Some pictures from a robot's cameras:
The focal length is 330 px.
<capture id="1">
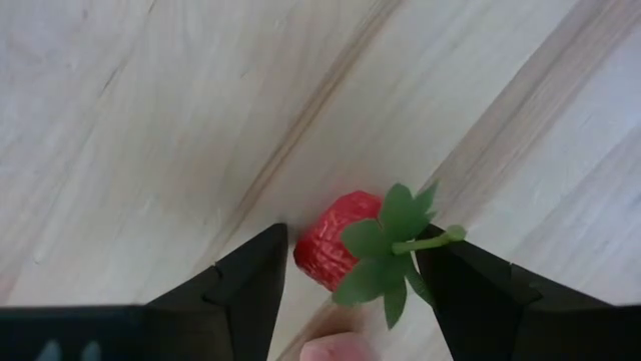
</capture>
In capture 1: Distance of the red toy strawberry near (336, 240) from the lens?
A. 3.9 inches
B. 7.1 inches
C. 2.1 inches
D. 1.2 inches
A
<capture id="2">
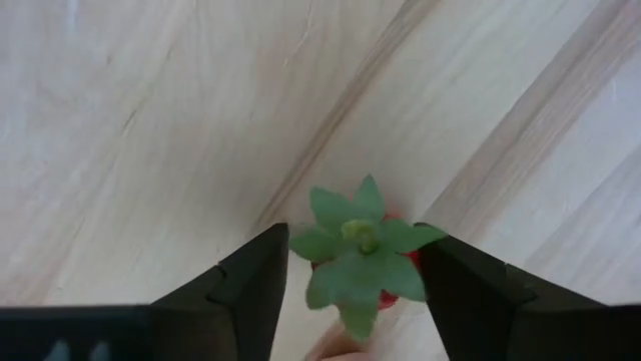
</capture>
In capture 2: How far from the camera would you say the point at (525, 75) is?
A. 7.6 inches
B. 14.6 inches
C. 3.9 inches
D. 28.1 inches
C
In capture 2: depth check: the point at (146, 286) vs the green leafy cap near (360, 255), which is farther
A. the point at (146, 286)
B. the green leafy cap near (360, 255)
A
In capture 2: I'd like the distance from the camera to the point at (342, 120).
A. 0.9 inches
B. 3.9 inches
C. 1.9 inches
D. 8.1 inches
B
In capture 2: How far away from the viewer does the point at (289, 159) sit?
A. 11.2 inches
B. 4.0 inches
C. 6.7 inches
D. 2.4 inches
B
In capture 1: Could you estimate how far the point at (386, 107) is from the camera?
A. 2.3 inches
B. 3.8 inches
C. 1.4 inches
B
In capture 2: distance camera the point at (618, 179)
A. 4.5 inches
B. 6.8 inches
A
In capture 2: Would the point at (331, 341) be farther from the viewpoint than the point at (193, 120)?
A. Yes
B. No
A
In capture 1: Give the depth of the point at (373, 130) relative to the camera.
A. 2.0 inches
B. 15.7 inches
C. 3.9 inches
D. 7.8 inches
C
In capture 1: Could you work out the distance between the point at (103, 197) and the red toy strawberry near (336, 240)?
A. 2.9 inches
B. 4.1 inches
A
